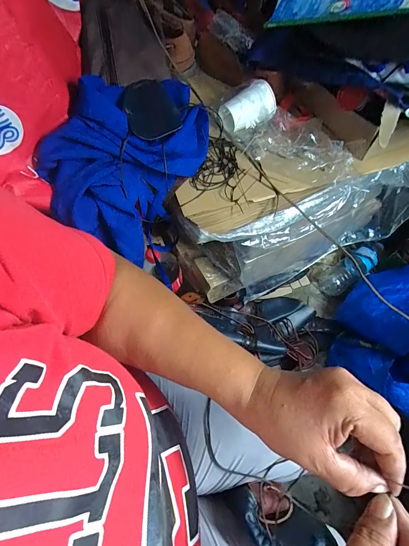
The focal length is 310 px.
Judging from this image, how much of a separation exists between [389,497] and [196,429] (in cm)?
20.3

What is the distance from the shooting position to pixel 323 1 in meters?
0.50

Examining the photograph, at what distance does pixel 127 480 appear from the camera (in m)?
0.18

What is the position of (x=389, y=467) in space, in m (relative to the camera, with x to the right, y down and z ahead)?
(0.126, 0.132, 0.207)

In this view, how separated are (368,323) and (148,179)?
23.29 inches

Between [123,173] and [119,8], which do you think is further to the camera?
[119,8]

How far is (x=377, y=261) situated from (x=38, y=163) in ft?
2.98

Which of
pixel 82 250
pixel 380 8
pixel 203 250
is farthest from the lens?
pixel 203 250

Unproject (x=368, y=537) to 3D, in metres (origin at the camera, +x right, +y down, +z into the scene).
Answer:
(0.105, 0.170, 0.196)

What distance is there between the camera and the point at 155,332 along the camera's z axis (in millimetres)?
271

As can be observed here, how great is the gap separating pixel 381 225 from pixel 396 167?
0.13m

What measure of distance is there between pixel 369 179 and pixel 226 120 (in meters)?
0.29

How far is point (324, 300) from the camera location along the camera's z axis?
937 mm

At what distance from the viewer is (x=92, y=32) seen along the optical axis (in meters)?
0.52

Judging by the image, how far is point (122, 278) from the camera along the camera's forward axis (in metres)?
0.30

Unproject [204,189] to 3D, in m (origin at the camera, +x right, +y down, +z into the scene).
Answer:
(0.000, -0.141, 0.514)

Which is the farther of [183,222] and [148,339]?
[183,222]

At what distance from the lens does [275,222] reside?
542 mm

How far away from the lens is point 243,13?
2.267 ft

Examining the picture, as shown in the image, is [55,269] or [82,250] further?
[82,250]

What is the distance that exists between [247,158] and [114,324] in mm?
381

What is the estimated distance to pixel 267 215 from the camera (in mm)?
541

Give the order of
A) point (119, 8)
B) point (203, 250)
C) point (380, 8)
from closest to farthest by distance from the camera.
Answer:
point (380, 8), point (119, 8), point (203, 250)
